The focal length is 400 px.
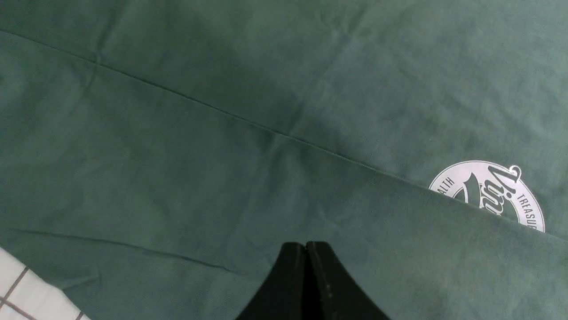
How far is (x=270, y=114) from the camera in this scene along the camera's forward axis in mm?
297

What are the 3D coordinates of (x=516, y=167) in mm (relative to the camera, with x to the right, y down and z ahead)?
(161, 0, 291)

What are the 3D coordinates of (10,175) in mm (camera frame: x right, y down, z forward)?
(-199, 6, 285)

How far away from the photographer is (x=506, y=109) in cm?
30.6

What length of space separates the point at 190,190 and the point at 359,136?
126 mm

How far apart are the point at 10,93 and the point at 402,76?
0.985 ft

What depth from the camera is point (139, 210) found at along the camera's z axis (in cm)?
27.6

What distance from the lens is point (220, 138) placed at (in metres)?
0.29

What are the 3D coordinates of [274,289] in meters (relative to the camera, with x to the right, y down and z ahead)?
(-0.004, 0.026, 0.088)

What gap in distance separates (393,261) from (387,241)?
0.01m

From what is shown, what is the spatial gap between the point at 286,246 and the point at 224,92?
21.3 cm

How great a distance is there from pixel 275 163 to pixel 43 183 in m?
0.16

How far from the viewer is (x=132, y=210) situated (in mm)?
276

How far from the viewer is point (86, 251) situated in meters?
0.27

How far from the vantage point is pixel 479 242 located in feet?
0.89

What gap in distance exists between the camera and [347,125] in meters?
0.29

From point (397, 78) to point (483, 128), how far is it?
0.239 ft

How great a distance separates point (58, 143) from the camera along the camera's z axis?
292mm
